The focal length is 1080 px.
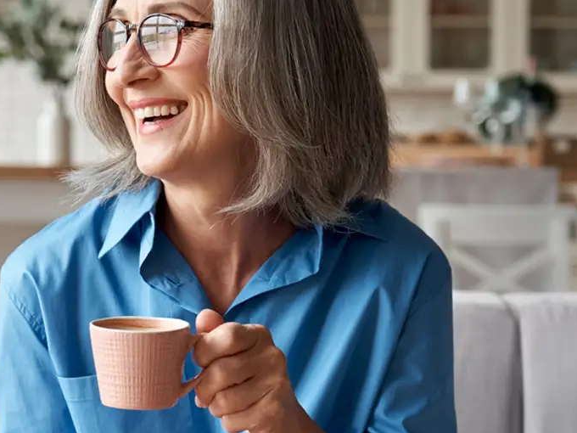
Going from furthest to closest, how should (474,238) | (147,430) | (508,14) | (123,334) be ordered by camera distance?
(508,14), (474,238), (147,430), (123,334)

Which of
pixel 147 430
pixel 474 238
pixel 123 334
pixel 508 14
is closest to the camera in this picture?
pixel 123 334

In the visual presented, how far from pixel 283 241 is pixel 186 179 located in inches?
5.7

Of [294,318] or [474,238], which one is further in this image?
[474,238]

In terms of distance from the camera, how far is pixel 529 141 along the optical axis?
3.84 meters

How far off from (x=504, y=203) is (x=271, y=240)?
7.34 ft

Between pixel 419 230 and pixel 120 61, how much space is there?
1.15 feet

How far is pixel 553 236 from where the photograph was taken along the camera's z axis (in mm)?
3015

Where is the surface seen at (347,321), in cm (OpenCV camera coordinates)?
(6, 10, 103)

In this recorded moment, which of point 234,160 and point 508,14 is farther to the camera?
point 508,14

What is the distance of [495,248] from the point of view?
325 centimetres

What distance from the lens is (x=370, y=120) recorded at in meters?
1.06

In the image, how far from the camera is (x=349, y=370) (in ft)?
3.37

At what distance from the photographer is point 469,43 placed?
5332mm

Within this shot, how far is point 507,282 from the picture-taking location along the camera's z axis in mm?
2971

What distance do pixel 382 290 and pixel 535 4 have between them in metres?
4.57

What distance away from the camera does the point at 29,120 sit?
211 inches

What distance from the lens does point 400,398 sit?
997 millimetres

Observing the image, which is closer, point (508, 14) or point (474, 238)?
point (474, 238)

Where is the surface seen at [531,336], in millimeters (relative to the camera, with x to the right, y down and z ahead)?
(304, 151, 1392)

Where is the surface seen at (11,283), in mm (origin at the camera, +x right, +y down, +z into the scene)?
(-275, 66, 1055)

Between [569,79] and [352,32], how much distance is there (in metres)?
4.45

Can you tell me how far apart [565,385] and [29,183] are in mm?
2339
